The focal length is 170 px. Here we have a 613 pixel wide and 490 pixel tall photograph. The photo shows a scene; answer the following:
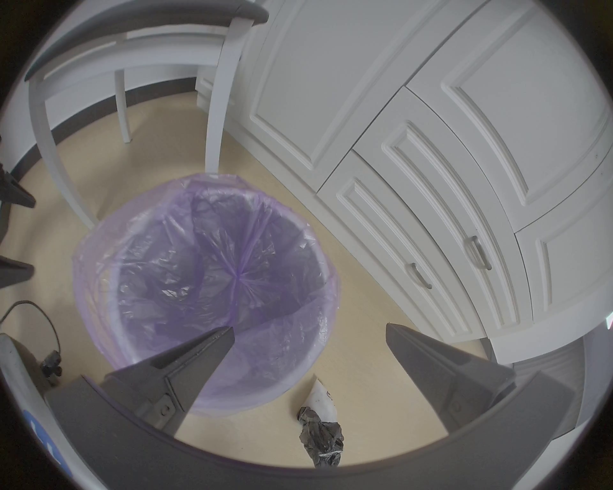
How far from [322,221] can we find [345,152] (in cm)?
24.8

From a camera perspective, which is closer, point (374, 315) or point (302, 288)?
point (302, 288)

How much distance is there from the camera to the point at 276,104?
1.256 ft

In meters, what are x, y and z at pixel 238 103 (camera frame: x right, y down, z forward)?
(-0.236, -0.496, 0.439)

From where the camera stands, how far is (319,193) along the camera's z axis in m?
0.490

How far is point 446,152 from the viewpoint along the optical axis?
0.238 m

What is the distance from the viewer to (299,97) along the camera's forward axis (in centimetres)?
33.9

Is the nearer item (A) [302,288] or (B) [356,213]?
(A) [302,288]

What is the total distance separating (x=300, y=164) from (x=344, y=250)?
1.026ft

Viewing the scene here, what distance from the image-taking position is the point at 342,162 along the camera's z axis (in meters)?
0.392

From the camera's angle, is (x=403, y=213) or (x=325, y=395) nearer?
(x=325, y=395)

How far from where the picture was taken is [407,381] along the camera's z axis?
1.446ft

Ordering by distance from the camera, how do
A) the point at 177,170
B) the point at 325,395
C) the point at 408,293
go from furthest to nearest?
the point at 408,293 > the point at 177,170 > the point at 325,395

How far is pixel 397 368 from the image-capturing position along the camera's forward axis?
17.72 inches

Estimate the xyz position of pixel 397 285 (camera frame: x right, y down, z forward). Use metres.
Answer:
(0.315, 0.136, 0.520)

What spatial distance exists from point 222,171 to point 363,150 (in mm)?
432

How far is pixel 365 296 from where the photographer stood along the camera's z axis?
0.523 m

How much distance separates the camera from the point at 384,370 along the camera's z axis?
1.401 ft

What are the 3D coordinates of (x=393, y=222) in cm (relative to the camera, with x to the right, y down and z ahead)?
(23.0, -6.1, 40.5)

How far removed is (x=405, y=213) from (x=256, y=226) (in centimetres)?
35.3

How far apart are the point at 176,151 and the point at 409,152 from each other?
27.22 inches

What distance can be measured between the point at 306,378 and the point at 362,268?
0.389 m

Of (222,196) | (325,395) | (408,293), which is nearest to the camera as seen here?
(222,196)
